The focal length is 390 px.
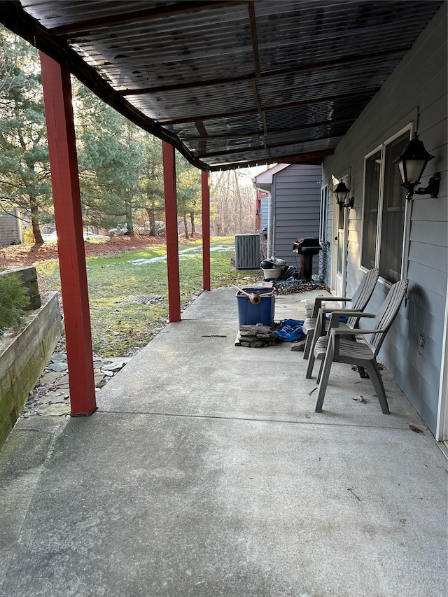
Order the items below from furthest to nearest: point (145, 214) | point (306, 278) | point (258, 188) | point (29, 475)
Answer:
1. point (145, 214)
2. point (258, 188)
3. point (306, 278)
4. point (29, 475)

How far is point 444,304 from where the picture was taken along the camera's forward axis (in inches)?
92.1

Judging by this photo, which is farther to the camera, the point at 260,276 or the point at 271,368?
the point at 260,276

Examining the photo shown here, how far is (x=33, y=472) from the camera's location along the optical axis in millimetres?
2277

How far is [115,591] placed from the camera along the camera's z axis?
5.00 ft

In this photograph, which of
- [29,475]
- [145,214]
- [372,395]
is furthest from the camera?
[145,214]

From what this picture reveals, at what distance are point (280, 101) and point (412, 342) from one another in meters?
2.55

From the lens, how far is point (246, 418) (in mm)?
2832

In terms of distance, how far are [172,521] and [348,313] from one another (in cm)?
212

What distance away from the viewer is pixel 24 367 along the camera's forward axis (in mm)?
3469

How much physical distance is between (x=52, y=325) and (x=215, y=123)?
312 cm

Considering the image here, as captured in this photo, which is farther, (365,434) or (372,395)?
(372,395)

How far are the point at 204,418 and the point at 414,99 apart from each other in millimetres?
2807

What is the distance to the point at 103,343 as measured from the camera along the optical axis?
16.3 ft

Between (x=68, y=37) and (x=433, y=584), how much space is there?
314 cm

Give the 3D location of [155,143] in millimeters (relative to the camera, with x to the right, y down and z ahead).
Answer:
(-3286, -7406, 18750)

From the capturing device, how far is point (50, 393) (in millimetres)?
3578

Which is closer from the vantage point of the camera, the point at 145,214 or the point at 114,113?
the point at 114,113

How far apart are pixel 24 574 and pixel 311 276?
26.0 feet

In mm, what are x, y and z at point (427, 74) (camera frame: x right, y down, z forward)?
(1375, -1514, 2660)

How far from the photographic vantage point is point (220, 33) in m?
2.33

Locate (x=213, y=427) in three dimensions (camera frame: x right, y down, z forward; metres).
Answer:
(-0.08, 0.89, 2.72)

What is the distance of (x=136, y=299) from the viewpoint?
771 cm
